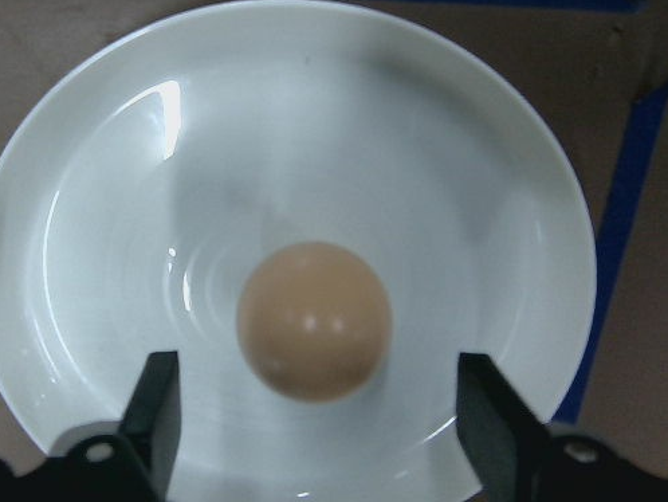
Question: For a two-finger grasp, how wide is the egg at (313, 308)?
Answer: Roughly 5.1 centimetres.

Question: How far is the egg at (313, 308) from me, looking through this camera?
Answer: Roughly 19.9 centimetres.

